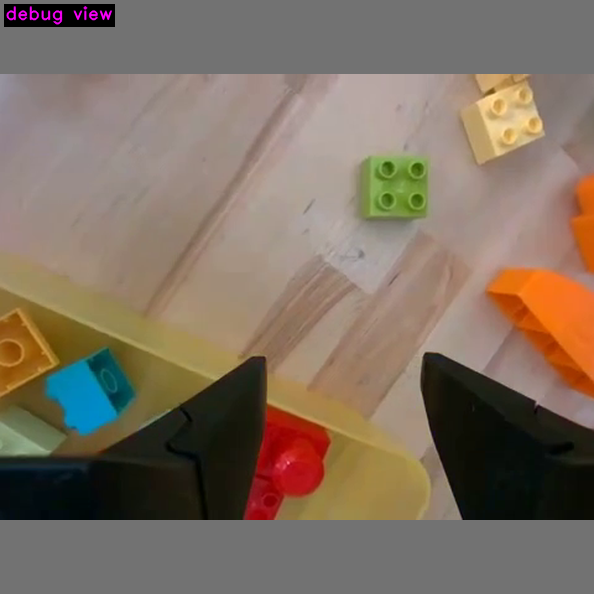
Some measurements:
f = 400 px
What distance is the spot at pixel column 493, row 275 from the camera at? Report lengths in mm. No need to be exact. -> 240
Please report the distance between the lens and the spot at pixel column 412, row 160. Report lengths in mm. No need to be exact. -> 207
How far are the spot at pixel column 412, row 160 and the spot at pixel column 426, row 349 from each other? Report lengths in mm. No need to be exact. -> 110
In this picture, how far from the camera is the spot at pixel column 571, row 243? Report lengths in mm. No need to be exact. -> 243
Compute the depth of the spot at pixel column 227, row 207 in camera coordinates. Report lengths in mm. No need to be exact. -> 219
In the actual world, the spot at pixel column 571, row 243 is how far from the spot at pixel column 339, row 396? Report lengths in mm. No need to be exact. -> 173
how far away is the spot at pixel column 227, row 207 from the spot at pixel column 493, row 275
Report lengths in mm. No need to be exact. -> 163
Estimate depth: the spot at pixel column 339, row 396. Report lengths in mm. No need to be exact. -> 237
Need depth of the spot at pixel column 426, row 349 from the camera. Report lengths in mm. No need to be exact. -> 240
